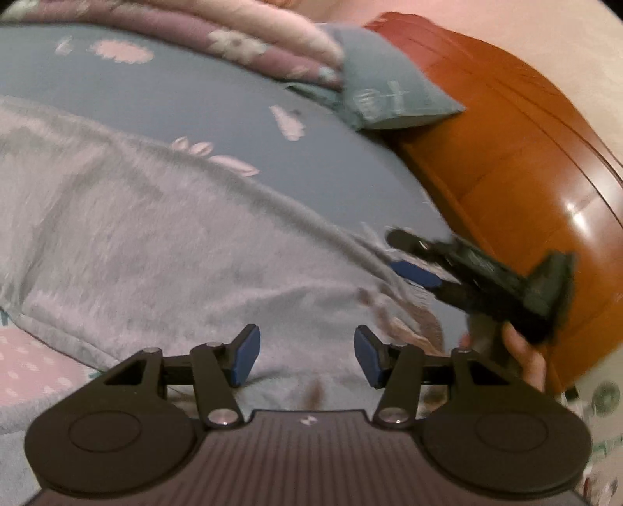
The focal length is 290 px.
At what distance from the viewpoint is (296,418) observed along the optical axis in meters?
0.057

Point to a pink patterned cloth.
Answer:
[35, 362]

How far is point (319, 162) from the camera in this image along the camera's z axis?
20.01 inches

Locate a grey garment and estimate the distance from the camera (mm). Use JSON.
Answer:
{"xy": [148, 234], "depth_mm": 213}

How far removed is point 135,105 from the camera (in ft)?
0.996

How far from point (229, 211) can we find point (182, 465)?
0.262 metres

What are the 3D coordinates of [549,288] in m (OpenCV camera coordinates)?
(0.199, 0.022, 0.178)

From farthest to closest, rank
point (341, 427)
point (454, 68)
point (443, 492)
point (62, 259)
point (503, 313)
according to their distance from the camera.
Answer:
1. point (454, 68)
2. point (503, 313)
3. point (62, 259)
4. point (341, 427)
5. point (443, 492)

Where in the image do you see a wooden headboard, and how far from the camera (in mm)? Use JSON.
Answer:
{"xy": [526, 164], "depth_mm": 620}

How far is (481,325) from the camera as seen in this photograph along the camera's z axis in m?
0.220

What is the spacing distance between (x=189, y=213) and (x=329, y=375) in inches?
7.41

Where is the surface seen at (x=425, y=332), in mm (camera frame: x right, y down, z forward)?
(146, 88, 332)

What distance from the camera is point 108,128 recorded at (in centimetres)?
24.5

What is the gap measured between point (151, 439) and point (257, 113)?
0.557 metres

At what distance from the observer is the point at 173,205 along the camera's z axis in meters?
0.247

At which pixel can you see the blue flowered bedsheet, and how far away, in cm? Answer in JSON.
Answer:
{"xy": [218, 117], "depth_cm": 40.4}

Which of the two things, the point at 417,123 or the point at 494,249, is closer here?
the point at 494,249

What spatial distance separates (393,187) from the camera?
68.1 cm

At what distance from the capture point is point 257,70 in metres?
0.686

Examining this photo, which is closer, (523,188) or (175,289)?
(175,289)

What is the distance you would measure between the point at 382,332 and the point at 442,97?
0.855m
